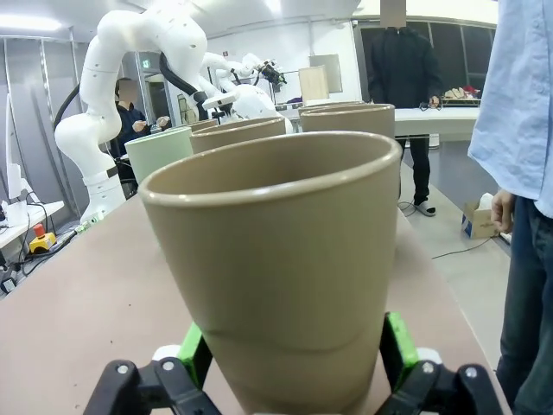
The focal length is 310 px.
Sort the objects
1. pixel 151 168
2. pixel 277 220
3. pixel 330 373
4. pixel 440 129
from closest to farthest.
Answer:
pixel 277 220 → pixel 330 373 → pixel 151 168 → pixel 440 129

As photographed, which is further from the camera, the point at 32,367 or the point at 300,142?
the point at 32,367

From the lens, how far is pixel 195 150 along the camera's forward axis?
248 mm

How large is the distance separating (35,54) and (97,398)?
14.683ft

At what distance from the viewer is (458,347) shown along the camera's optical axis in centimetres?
19.1

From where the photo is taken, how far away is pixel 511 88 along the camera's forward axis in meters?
0.350

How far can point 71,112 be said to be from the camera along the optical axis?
3.528m

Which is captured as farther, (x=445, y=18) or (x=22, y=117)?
(x=445, y=18)

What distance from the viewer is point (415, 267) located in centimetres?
30.0

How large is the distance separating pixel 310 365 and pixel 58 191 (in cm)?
440.3

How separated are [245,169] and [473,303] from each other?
167.5cm

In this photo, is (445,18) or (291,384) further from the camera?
(445,18)

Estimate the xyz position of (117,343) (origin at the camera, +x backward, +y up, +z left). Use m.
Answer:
(-0.252, -0.121, 0.153)

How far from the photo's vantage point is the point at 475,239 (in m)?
1.902

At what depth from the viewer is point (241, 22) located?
194.93 inches

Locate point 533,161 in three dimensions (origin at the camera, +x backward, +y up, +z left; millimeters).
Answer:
(-340, 83, -381)

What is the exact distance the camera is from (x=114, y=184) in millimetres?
872

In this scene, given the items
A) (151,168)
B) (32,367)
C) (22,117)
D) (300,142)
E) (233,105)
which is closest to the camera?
(300,142)

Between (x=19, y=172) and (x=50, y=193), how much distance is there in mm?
2966

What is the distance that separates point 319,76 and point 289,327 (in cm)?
236.9

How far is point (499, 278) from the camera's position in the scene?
4.795 ft

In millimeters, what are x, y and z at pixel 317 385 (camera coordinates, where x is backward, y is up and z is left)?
(-86, -52, -13)

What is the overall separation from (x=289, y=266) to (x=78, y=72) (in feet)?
16.198
